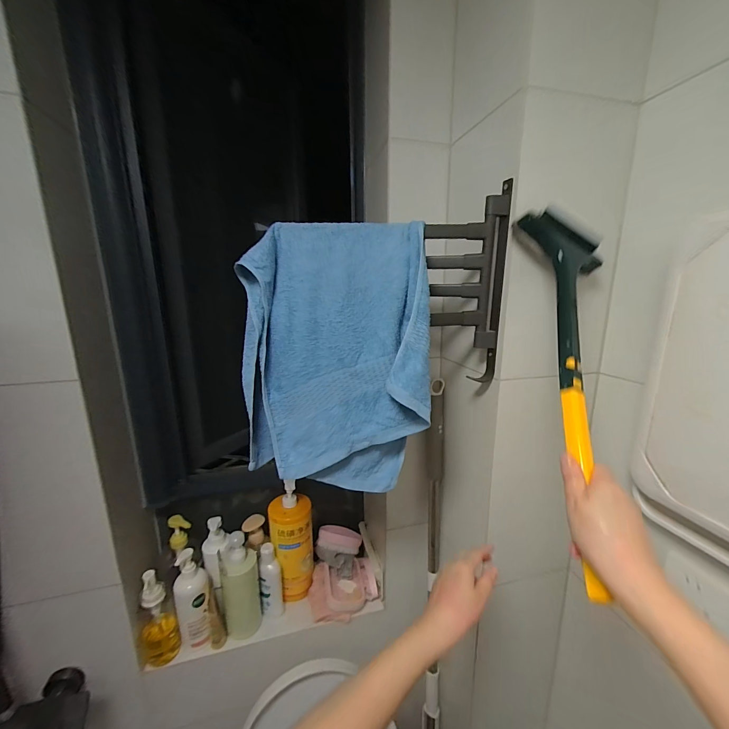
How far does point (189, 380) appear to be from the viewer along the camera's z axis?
80.7cm

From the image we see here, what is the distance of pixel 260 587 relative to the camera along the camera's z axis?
765 millimetres

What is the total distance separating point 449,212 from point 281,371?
451mm

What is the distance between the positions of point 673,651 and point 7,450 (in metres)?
0.831

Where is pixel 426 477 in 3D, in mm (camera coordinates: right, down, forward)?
(140, 256, 749)

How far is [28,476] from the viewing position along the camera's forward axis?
54.9 centimetres

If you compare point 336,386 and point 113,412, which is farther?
point 113,412

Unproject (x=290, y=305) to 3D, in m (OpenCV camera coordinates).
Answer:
(-0.100, -0.080, 0.446)

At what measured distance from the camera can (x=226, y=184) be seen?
0.934 meters

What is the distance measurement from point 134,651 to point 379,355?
0.847m

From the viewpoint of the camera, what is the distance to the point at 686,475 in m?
0.415

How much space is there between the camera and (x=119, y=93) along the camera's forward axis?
599 millimetres

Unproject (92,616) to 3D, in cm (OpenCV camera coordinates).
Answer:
(-55.1, 50.9, 67.0)

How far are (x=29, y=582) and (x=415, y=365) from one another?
31.09 inches

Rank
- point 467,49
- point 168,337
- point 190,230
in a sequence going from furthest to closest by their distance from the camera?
point 190,230 → point 168,337 → point 467,49

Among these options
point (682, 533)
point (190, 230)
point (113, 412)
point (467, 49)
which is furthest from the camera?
point (190, 230)

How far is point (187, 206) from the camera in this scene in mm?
819

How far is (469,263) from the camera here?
0.496 metres

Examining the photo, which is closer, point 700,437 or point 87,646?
point 700,437

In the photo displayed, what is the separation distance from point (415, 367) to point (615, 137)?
17.37 inches

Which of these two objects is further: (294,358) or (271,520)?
(271,520)

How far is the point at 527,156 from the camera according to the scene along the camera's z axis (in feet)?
1.498

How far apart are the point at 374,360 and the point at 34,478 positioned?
61.4cm
